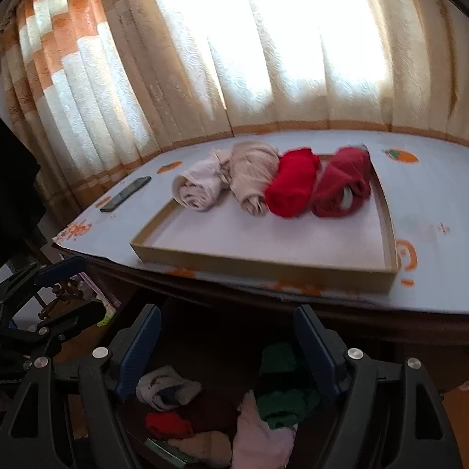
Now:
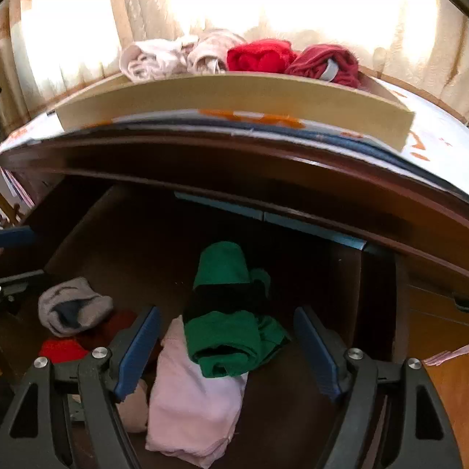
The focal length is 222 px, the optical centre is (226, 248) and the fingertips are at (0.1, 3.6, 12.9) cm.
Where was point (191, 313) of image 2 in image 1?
[259, 391]
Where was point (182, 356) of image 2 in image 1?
[255, 418]
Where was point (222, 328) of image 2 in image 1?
[281, 400]
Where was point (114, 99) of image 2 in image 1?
[188, 258]
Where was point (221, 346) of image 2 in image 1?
[280, 412]
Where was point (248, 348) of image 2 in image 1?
[297, 411]
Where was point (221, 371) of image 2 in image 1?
[281, 424]
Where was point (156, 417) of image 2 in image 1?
[238, 456]
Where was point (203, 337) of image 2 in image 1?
[269, 407]
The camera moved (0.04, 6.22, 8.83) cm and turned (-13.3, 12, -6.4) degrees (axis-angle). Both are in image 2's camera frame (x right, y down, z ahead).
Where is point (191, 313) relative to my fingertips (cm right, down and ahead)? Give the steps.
Match in image 1: (259, 391)
Lens distortion: too large to triangulate
Estimated depth ≈ 16.2 cm
Right of the camera ≈ -2.6 cm
Down from the camera ≈ 4.9 cm
From the fingertips = (right, down, depth) − fingertips = (-2.6, 4.9, 16.2) − (0.1, 3.6, 12.9) = (-2.7, 1.3, 3.3) cm
If I closed now, would that point be between the fingertips? no
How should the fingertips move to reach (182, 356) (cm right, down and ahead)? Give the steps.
Match in image 1: (255, 418)
Lens distortion: too large to triangulate
Estimated depth ≈ 15.5 cm
Right of the camera ≈ -3.4 cm
Down from the camera ≈ 8.4 cm
From the fingertips = (right, down, depth) − fingertips = (-3.4, 8.4, 15.5) − (0.1, 3.6, 12.9) = (-3.5, 4.8, 2.6) cm
If I closed now, would that point be between the fingertips? no
